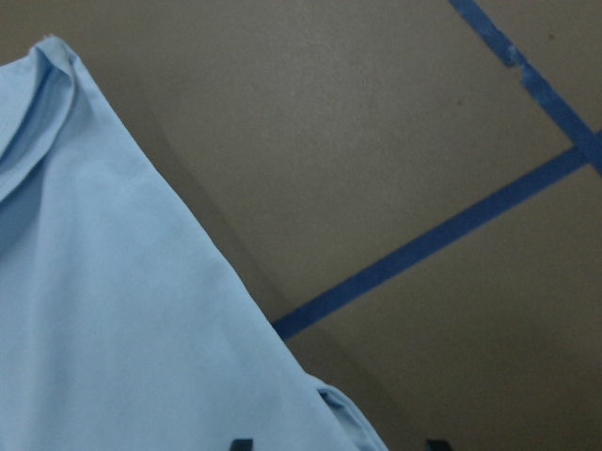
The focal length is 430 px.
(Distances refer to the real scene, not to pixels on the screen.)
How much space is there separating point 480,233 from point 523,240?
1.8 cm

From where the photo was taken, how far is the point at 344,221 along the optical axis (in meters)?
0.21

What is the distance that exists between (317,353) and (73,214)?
14.8 centimetres

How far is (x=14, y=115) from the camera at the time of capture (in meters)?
0.25

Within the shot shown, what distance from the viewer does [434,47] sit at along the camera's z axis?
225mm

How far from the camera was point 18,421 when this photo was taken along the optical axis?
0.21 meters

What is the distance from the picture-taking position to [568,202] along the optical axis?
0.19 metres

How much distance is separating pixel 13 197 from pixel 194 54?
13.0 cm

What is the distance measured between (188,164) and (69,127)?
0.07 meters

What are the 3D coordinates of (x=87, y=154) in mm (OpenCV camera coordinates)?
(-118, -39, 240)

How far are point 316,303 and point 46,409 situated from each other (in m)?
0.14

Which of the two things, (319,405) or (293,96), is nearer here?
(319,405)

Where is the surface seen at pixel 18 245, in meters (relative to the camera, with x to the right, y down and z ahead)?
(-0.156, 0.012, 0.239)

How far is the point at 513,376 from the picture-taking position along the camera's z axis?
180 millimetres

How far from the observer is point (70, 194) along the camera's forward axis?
0.774ft

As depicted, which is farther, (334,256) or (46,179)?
(46,179)

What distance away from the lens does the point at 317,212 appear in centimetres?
21.5

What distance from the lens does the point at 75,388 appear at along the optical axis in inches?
8.32

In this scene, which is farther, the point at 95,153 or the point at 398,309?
the point at 95,153

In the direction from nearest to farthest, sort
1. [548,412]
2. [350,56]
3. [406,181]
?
[548,412] < [406,181] < [350,56]

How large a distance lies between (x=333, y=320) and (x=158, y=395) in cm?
8.8

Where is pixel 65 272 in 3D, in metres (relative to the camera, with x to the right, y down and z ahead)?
(-0.123, 0.025, 0.226)

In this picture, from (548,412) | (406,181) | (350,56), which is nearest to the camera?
(548,412)
